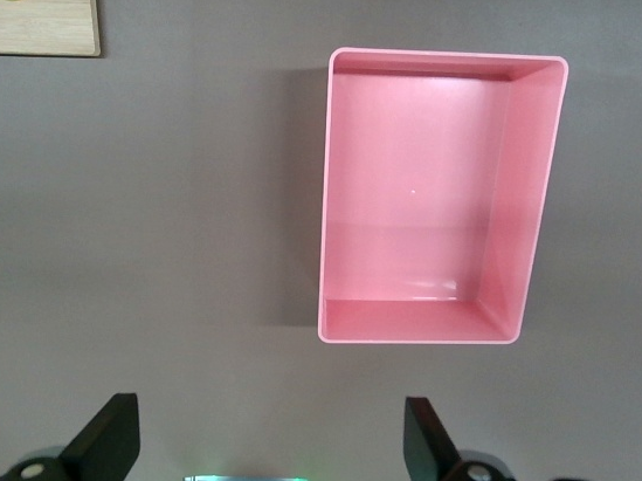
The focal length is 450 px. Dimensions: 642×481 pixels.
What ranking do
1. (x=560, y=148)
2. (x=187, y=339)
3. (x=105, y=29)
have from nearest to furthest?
(x=105, y=29)
(x=560, y=148)
(x=187, y=339)

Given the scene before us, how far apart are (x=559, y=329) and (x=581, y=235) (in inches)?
5.53

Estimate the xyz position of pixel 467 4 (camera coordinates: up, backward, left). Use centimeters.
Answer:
(27.4, -52.6, -16.9)

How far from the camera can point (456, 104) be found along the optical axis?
557 mm

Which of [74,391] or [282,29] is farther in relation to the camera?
[74,391]

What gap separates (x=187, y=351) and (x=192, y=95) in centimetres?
34.6

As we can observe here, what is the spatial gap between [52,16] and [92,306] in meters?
0.357

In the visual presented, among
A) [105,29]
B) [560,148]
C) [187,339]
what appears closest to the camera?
[105,29]

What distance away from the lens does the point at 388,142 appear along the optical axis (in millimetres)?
565

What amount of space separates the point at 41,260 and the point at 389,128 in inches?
18.95

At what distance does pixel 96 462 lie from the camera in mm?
118

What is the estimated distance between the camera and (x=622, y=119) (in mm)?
577

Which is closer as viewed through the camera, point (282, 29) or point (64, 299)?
point (282, 29)

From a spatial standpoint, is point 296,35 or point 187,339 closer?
point 296,35

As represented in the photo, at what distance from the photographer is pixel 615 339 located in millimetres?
671

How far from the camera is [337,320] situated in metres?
0.571

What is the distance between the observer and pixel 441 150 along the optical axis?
22.54 inches

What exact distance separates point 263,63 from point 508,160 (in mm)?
320

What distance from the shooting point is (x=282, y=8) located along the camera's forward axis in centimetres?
51.3

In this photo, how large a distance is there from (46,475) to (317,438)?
64.1cm

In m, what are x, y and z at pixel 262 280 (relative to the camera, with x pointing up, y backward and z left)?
(-0.053, -0.608, 0.079)

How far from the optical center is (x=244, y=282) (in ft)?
1.991

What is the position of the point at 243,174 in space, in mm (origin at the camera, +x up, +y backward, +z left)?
(82, -565, 97)
